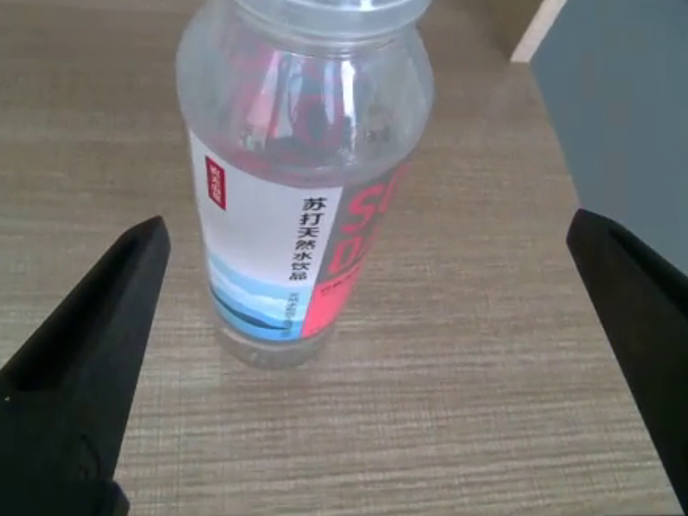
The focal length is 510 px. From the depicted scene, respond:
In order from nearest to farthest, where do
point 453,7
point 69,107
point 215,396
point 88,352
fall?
point 88,352, point 215,396, point 69,107, point 453,7

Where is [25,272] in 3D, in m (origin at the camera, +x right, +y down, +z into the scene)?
(-0.155, 0.007, 0.239)

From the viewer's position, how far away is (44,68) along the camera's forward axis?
0.993 ft

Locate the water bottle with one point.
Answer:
(303, 181)

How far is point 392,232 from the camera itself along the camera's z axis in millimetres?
292

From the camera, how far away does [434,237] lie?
296 millimetres

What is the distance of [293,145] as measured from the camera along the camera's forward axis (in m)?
0.100

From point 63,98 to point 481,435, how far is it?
299mm

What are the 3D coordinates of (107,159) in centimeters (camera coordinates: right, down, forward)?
(-13.3, -5.6, 27.9)

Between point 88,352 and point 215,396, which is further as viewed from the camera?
point 215,396

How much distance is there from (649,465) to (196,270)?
0.245 meters

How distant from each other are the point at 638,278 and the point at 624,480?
7.75 inches

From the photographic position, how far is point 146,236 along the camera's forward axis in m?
0.106

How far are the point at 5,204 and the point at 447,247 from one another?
238 mm

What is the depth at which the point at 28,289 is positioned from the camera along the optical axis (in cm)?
23.6

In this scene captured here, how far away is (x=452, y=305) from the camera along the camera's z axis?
0.277 meters

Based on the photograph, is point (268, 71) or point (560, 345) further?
point (560, 345)

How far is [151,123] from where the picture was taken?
0.979ft
